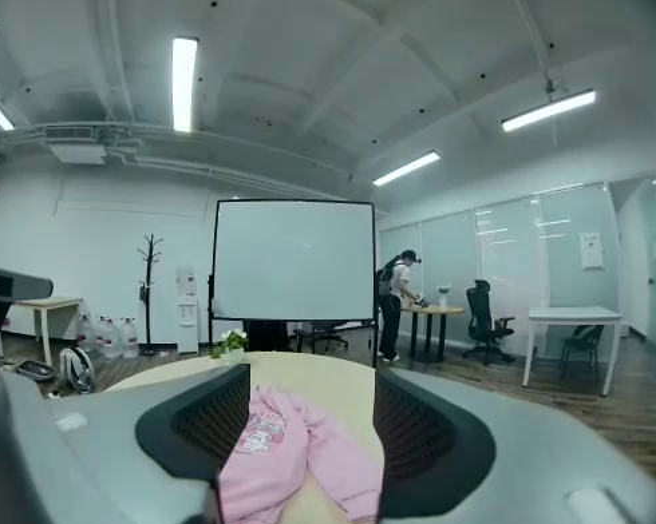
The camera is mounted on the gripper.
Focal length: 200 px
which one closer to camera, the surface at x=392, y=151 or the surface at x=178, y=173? the surface at x=178, y=173
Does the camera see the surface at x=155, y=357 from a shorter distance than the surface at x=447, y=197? yes
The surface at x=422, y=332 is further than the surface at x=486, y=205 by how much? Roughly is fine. 0.7 m
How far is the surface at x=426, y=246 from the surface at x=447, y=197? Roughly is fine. 1.0 m
